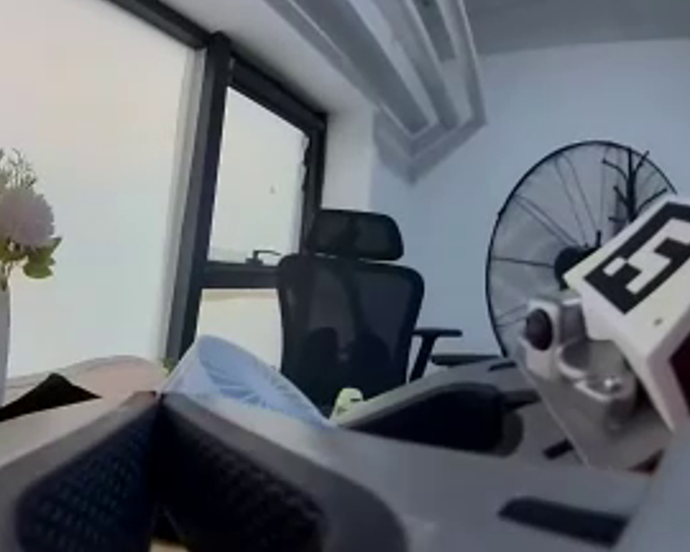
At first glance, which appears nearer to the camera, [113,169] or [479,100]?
[113,169]

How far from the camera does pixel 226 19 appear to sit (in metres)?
1.12

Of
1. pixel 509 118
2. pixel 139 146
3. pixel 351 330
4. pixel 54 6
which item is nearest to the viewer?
pixel 54 6

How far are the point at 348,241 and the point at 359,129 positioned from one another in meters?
0.84

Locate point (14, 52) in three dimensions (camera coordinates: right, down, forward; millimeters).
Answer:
(-777, -564, 605)

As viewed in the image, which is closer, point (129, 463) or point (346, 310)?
point (129, 463)

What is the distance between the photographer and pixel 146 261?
3.798 feet

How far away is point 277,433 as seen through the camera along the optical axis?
3.47 inches

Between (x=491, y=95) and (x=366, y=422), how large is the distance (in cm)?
307.3

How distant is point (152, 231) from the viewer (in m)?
1.16

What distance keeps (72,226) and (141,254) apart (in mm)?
283

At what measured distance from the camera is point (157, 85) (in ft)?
3.55

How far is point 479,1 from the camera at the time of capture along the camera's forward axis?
2.75 metres

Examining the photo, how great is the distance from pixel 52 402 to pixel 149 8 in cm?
117.7

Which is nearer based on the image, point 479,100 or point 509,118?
point 479,100

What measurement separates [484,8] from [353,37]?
5.814 ft

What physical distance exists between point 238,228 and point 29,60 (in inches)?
41.61

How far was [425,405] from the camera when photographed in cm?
20.1

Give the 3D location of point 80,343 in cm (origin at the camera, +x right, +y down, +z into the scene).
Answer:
(-74.1, 23.4, 95.4)

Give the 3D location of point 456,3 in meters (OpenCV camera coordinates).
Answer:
(0.533, -1.030, 1.426)

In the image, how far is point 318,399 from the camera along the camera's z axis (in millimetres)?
1355

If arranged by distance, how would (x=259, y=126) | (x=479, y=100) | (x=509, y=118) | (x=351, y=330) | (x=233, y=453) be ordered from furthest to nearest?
(x=509, y=118) > (x=479, y=100) > (x=259, y=126) > (x=351, y=330) > (x=233, y=453)

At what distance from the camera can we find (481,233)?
9.185 feet
